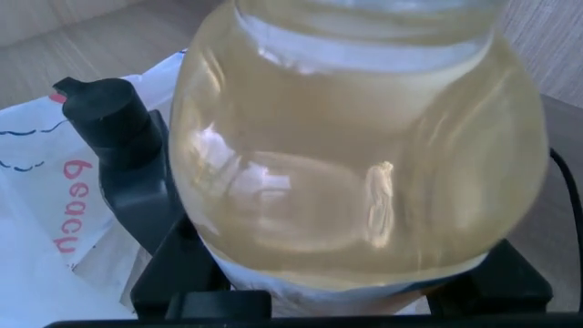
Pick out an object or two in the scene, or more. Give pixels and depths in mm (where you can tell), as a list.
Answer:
- bag (55, 227): 195 mm
- bottle (354, 145)

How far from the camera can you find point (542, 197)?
0.842ft

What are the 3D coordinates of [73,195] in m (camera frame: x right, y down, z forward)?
(-0.151, 0.022, 0.205)

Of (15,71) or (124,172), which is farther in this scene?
(15,71)

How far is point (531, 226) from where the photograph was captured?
0.237 m

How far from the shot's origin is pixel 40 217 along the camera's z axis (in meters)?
0.187

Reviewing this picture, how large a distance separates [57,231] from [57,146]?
0.057 meters

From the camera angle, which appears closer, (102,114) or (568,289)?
(102,114)

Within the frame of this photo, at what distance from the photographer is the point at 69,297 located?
0.462 feet

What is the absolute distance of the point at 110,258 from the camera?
0.677 feet

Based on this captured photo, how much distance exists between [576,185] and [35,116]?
427 millimetres

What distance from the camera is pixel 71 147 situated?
201 mm

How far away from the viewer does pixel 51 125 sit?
0.616ft

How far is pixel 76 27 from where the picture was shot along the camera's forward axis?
489 millimetres

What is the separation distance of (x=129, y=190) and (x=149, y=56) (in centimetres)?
33.9

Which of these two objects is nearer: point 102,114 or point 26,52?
point 102,114

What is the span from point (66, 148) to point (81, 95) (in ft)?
0.283

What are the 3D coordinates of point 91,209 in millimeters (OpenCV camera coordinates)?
(-141, 32, 209)
